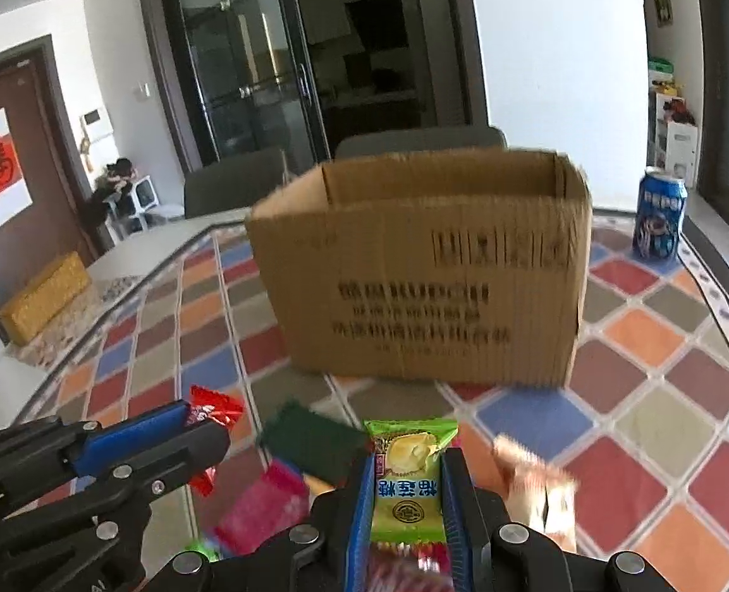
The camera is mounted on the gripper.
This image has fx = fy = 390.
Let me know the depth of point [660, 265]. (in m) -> Approximately 0.378 meters
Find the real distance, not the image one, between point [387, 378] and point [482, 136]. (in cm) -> Approximately 58.9 centimeters
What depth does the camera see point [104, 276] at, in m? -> Approximately 0.834 meters
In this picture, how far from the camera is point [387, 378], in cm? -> Approximately 32.0 centimeters
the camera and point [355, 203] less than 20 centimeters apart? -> No
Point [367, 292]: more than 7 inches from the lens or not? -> Yes
